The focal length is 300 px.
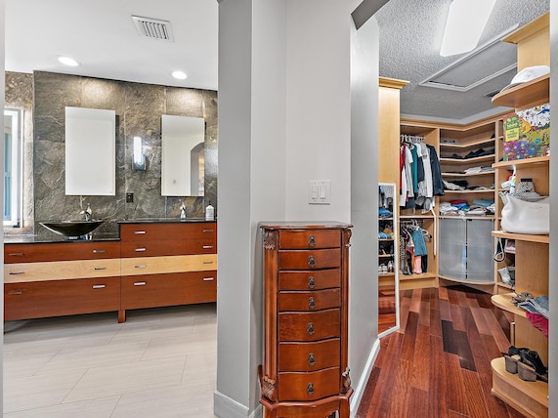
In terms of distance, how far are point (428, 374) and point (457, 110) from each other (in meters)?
3.69

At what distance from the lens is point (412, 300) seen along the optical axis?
3700 mm

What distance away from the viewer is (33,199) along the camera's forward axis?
3286 millimetres

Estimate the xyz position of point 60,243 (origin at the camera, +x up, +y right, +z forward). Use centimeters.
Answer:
(-32, -202, 281)

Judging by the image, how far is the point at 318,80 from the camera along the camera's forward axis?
1692 millimetres

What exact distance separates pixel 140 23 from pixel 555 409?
3377mm

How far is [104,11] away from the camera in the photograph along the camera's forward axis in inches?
90.4

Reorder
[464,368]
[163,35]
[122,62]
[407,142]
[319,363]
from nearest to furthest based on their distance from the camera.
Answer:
1. [319,363]
2. [464,368]
3. [163,35]
4. [122,62]
5. [407,142]

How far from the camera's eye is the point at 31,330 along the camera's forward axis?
112 inches

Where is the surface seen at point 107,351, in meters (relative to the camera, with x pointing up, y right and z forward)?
(-1.14, -1.37, 2.43)

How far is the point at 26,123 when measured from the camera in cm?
336

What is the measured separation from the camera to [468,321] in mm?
2956

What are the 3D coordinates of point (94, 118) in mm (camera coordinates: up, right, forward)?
(1017, -2074, 3414)

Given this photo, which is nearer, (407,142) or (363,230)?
(363,230)

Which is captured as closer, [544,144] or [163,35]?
[544,144]

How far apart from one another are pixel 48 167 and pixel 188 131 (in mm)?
1535

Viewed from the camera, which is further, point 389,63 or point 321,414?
point 389,63

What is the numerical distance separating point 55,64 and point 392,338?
4246 mm

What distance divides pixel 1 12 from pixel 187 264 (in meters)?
2.61

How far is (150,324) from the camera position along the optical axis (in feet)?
9.81

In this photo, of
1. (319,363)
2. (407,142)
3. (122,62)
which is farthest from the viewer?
(407,142)

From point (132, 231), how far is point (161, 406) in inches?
68.8

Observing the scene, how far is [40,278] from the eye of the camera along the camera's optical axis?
276 cm
